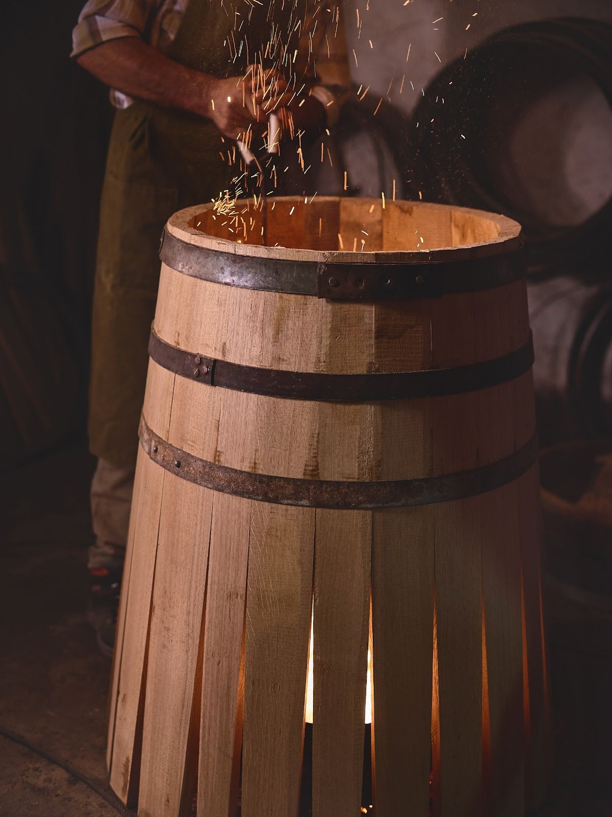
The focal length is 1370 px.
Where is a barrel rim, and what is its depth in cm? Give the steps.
Location: (415, 257)
Edges: (168, 233), (523, 243)
Span in pixels = sqrt((523 - 168)**2 + (243 - 233)**2) = 355 px
True span ~ 60.0 cm
Distance from the camera = focal length * true span / span in pixels = 1370 * 60.0 / 355 = 231.5 cm
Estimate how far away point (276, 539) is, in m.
2.34
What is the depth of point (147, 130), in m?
3.01
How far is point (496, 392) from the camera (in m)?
2.38
